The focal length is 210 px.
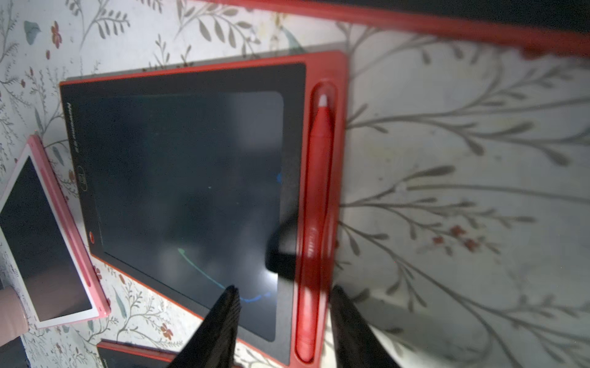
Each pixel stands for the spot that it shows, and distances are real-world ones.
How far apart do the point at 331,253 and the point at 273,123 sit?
5.7 centimetres

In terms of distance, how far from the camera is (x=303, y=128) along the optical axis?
82 millimetres

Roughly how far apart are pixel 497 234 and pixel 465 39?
0.056 meters

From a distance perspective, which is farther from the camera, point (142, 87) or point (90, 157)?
point (90, 157)

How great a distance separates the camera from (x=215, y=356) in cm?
6.1

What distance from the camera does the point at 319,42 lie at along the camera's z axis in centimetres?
7.8

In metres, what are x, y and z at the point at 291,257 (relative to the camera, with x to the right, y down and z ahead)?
(0.002, 0.034, 0.096)

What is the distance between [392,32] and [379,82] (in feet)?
0.047

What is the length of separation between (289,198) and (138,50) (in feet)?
0.403

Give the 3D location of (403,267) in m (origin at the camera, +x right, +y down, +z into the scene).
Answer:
(0.045, 0.031, 0.079)

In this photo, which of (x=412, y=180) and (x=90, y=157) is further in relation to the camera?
(x=90, y=157)

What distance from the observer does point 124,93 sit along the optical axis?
0.130 metres

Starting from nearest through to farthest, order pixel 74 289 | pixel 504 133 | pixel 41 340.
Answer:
pixel 504 133
pixel 74 289
pixel 41 340

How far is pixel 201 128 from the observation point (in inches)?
4.20

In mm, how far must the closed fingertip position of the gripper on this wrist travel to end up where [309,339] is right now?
24

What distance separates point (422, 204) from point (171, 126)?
12.6 cm

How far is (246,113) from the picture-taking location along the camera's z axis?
0.093 meters

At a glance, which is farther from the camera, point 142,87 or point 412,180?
point 142,87

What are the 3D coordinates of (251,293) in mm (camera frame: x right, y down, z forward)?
(-19, 57, 113)

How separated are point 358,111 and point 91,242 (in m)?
0.255

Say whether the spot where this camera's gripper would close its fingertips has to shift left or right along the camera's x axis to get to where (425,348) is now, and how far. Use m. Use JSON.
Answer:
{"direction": "right", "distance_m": 0.054}

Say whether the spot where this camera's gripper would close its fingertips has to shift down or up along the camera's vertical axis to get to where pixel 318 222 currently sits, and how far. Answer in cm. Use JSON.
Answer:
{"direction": "up", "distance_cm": 3.4}

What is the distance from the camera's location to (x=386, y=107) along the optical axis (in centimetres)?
7.2

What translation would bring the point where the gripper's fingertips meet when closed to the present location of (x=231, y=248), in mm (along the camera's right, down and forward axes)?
(-31, -16, 18)

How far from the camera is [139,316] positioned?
183 mm

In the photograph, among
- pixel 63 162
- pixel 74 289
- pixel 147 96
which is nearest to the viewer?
pixel 147 96

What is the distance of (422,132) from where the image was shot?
2.72 inches
